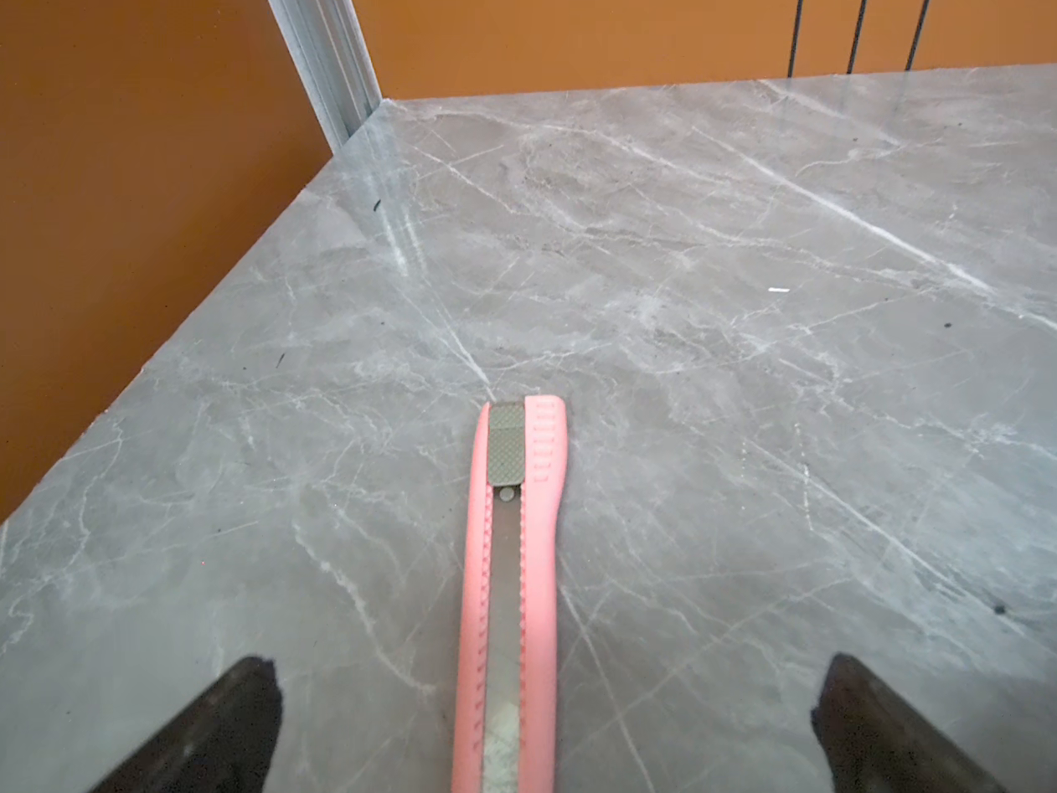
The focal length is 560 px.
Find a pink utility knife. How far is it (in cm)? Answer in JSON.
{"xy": [504, 744], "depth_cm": 15.1}
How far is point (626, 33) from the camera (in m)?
0.401
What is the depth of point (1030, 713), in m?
0.142
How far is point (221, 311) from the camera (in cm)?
31.2
